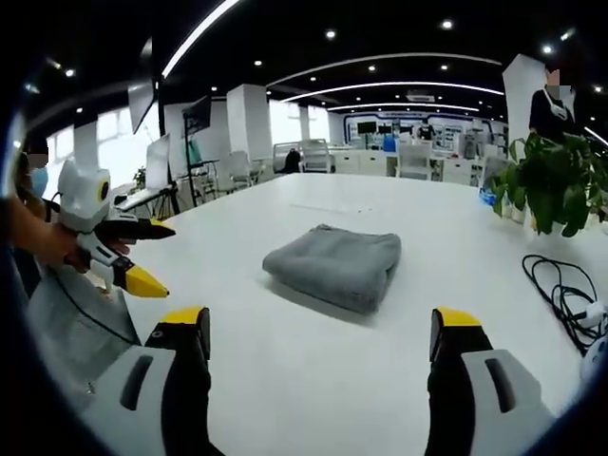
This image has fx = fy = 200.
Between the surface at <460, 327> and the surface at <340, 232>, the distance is 31.8cm.
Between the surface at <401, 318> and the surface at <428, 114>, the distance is 724.3cm.
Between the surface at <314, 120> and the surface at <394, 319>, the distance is 683.2cm.
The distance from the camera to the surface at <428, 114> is 522.3cm.
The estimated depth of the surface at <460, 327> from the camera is 6.3cm.
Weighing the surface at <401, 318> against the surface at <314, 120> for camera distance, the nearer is the surface at <401, 318>.
